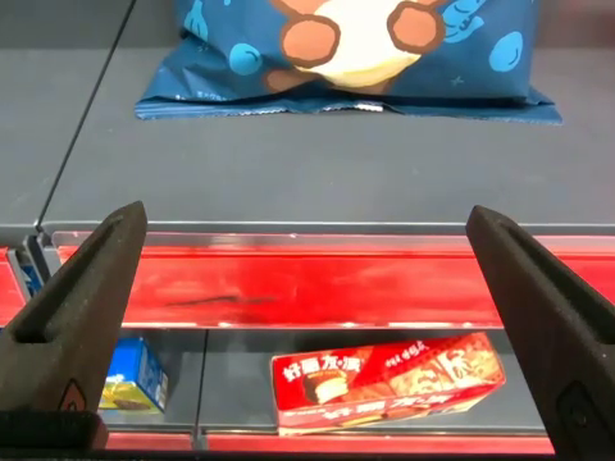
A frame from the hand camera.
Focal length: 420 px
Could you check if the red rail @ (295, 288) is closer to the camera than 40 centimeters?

yes

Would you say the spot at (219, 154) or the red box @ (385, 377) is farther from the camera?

the red box @ (385, 377)

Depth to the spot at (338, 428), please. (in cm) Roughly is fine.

46 centimeters

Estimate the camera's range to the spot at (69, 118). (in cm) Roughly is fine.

20 centimeters

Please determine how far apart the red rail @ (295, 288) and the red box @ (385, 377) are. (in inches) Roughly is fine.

12 inches

